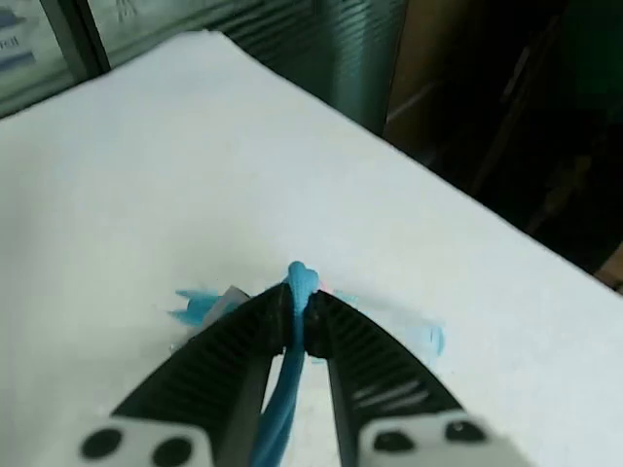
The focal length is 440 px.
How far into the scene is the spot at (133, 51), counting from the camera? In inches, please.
28.6 in
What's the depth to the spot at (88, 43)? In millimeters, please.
662 mm
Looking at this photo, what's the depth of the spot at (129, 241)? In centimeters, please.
44.9 cm
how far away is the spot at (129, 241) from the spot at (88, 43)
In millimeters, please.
395 mm
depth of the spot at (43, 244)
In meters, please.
0.441 m
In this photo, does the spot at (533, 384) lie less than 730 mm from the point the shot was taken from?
yes
